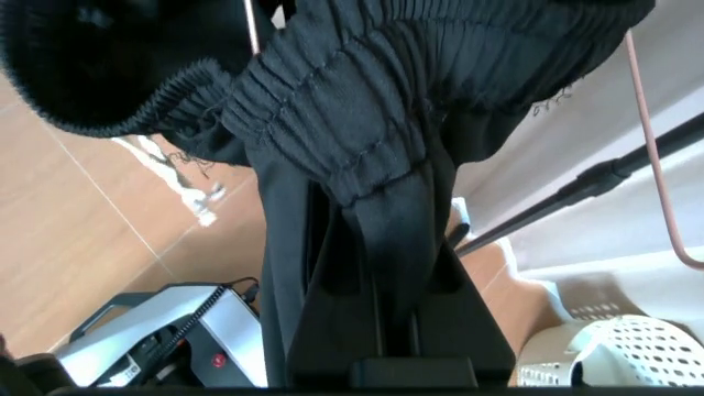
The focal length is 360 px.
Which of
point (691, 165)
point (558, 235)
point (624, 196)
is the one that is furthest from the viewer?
point (558, 235)

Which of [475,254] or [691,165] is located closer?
[691,165]

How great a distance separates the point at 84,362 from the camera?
31.55 inches

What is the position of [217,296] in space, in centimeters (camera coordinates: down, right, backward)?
(23.9, -32.6, -87.9)

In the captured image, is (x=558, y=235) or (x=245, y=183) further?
(x=245, y=183)

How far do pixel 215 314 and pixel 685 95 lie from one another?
966mm

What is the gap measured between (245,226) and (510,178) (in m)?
0.839

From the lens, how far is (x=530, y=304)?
3.878 ft

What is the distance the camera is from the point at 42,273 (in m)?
1.091

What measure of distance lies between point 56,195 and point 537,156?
145.6 cm

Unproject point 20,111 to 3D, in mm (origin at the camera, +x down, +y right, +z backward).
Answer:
(-323, -1178, -1250)

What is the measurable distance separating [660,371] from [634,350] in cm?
7.1

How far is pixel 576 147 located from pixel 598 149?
0.049m

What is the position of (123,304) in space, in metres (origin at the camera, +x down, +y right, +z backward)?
(0.259, -0.561, -0.875)

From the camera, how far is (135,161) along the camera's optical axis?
48.72 inches

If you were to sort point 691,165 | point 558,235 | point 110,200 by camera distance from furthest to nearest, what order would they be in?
1. point 110,200
2. point 558,235
3. point 691,165

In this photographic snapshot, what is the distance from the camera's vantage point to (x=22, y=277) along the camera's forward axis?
108.1 cm

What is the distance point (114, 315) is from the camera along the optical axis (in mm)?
866

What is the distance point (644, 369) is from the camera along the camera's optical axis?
1024 mm

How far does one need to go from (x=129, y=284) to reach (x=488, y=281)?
3.865 ft

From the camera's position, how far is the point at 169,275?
3.709ft

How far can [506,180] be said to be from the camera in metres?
0.924
